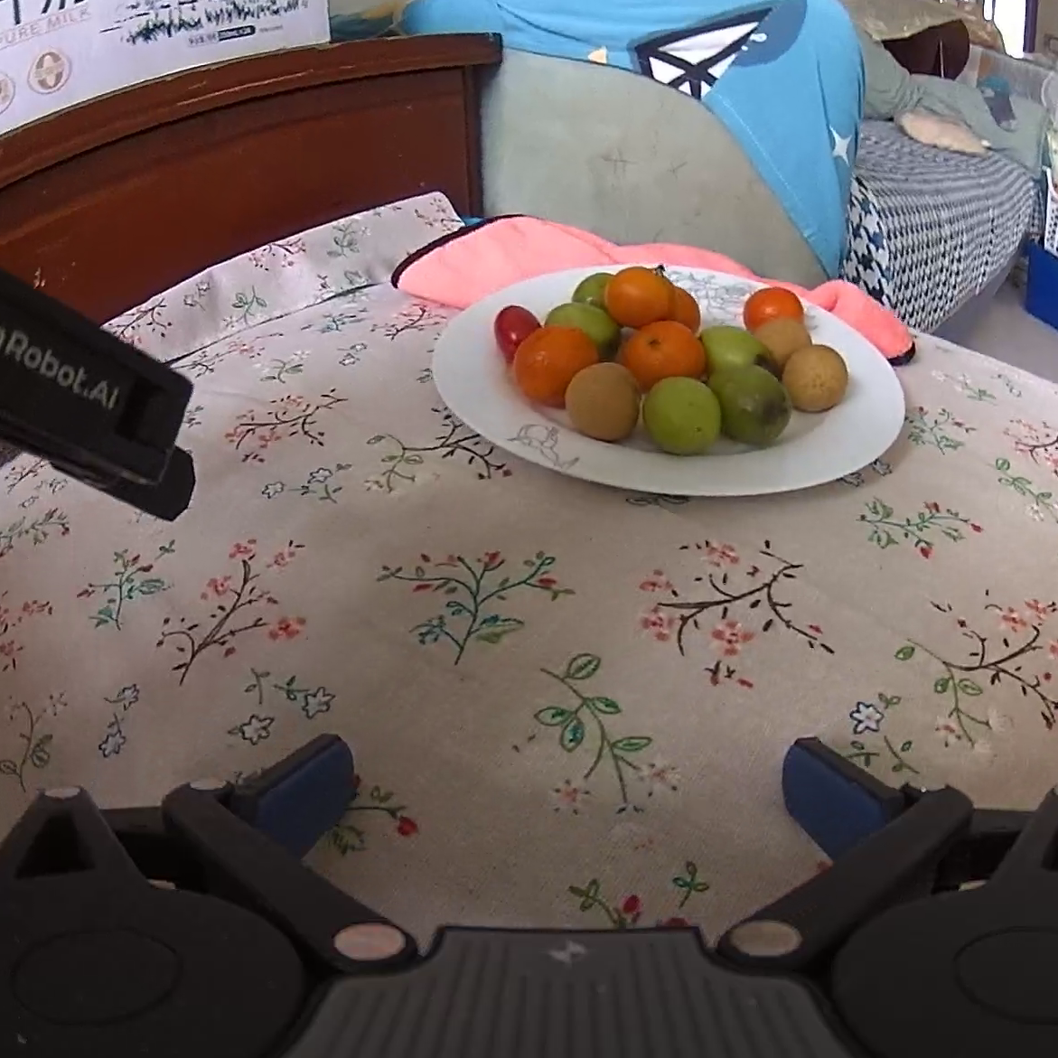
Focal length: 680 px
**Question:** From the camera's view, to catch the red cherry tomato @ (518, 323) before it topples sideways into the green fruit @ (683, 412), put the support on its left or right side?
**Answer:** Right.

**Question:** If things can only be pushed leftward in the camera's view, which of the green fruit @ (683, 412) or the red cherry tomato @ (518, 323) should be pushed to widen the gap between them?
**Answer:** The red cherry tomato.

